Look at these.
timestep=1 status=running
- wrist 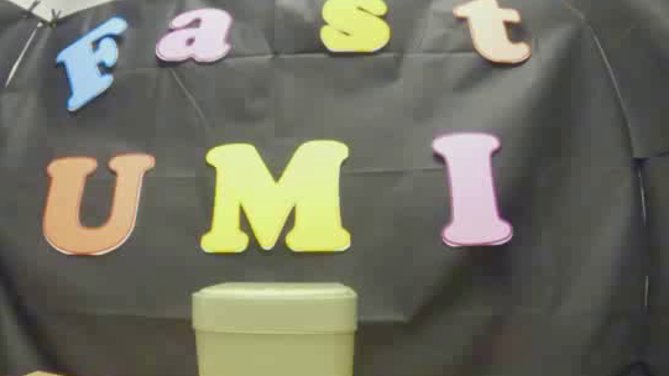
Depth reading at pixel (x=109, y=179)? It's about 90.1 centimeters away.
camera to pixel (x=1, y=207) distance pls The depth is 81.2 centimeters.
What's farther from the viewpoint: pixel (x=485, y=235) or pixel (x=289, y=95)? It's pixel (x=289, y=95).
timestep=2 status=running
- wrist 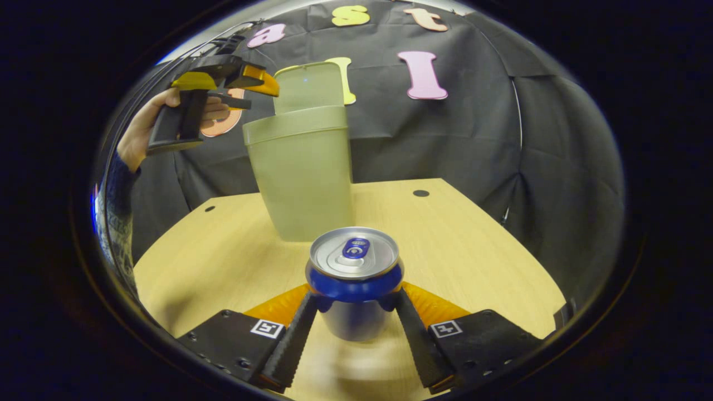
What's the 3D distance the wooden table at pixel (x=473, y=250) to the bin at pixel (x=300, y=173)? ~37.7 centimeters
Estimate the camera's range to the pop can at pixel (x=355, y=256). Depth: 10.5 centimeters.
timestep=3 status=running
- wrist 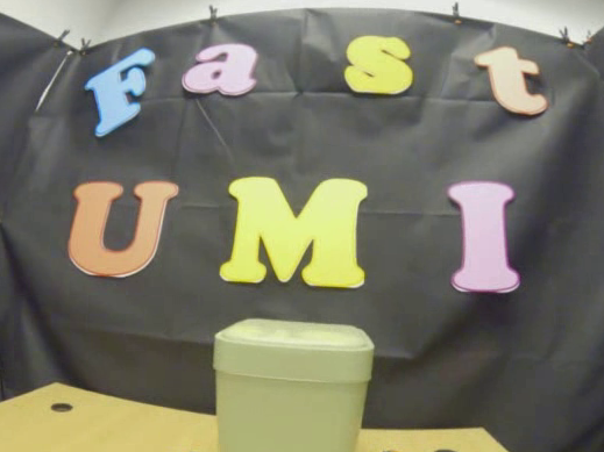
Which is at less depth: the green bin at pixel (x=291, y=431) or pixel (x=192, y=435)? Going with the green bin at pixel (x=291, y=431).
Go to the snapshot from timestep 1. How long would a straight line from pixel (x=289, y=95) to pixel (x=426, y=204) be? That's roughly 46.7 centimeters.
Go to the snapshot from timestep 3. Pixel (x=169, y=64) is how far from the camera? Its depth is about 106.1 centimeters.
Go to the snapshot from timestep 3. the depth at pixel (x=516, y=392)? Pixel (x=516, y=392) sits about 70.0 centimeters away.
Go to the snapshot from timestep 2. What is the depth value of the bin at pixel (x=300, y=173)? The camera is 30.4 centimeters from the bin at pixel (x=300, y=173).
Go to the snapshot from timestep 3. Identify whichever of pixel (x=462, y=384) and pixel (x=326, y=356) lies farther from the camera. It would be pixel (x=462, y=384).
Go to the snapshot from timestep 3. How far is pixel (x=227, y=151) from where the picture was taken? It's 97.6 centimeters away.
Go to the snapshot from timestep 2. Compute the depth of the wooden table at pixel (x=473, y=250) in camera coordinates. I'd estimate 29.5 centimeters.
